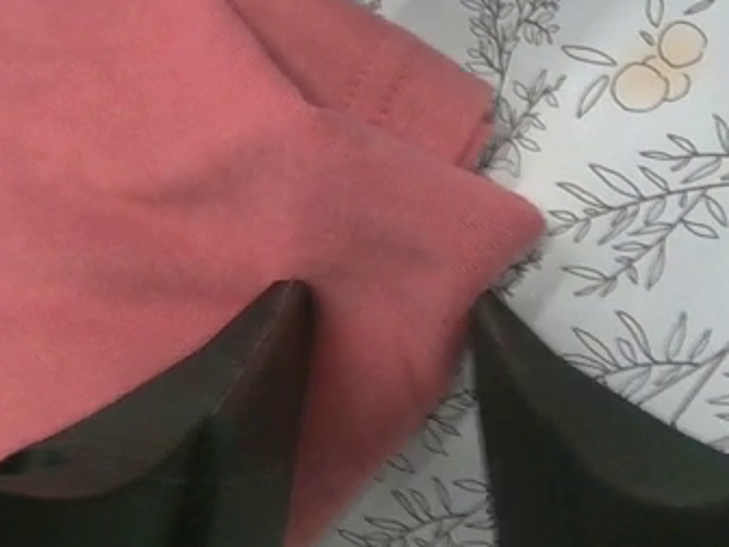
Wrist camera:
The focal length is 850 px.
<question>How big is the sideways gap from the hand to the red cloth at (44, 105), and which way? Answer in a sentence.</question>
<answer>I need to move sideways to line up with the red cloth at (44, 105), and the move is 6.1 cm to the left.</answer>
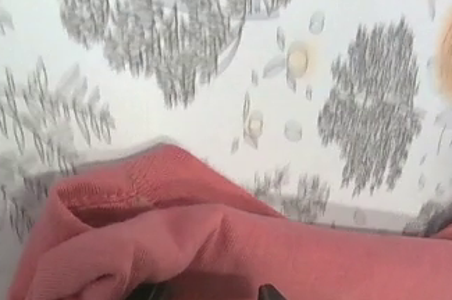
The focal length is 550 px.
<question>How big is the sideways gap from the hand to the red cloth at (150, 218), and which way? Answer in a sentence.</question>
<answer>I need to move sideways to line up with the red cloth at (150, 218), and the move is 1.4 cm to the left.</answer>
